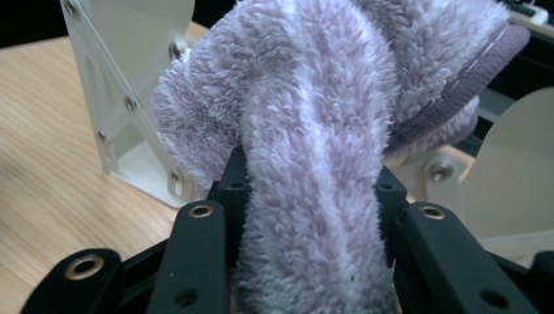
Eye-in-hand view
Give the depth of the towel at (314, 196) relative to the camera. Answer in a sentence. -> The camera is separated from the towel at (314, 196) by 70 millimetres.
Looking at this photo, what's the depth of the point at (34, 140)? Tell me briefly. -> The point at (34, 140) sits 269 millimetres from the camera.
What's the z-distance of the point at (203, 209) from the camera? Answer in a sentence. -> From the viewpoint of this photo, the point at (203, 209) is 74 millimetres away.
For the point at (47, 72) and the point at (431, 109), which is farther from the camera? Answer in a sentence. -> Depth comparison of the point at (47, 72) and the point at (431, 109): the farther is the point at (47, 72).
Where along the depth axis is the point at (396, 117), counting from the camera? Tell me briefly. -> The depth of the point at (396, 117) is 86 millimetres.
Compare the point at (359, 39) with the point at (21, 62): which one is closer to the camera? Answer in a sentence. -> Depth-wise, of the point at (359, 39) and the point at (21, 62), the nearer is the point at (359, 39).
